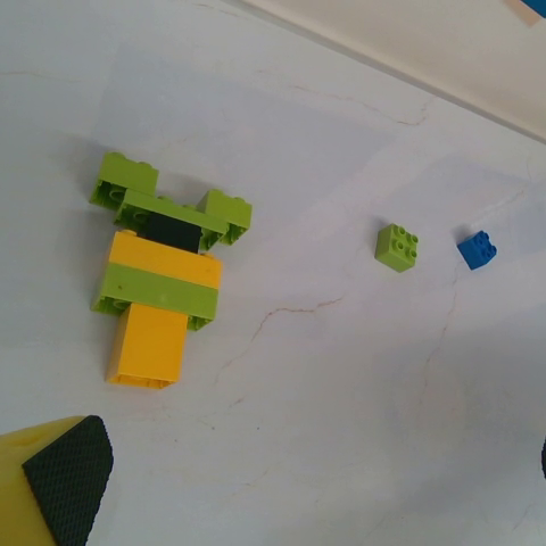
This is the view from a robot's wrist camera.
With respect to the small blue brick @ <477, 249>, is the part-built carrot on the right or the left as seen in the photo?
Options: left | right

left

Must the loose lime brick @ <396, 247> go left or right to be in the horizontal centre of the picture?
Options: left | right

left

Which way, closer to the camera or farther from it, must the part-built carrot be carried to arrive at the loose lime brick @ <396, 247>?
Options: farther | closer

farther

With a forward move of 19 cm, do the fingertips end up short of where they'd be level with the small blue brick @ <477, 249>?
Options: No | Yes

Yes

